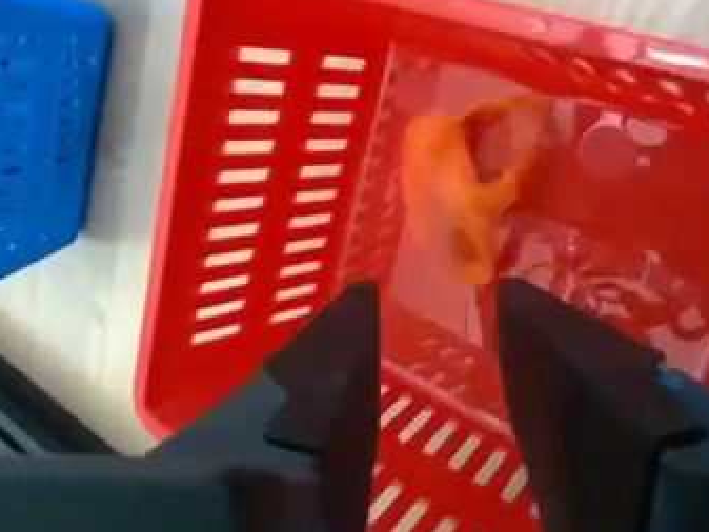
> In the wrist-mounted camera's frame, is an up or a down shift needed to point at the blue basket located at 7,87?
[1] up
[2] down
[1] up
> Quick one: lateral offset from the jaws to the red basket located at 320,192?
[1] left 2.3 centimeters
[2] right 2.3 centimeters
[1] left 2.3 centimeters
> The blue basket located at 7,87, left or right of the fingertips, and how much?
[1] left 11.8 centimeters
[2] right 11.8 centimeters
[1] left 11.8 centimeters
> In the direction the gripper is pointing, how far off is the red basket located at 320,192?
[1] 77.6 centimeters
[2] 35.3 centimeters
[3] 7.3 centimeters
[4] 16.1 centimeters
[3] 7.3 centimeters
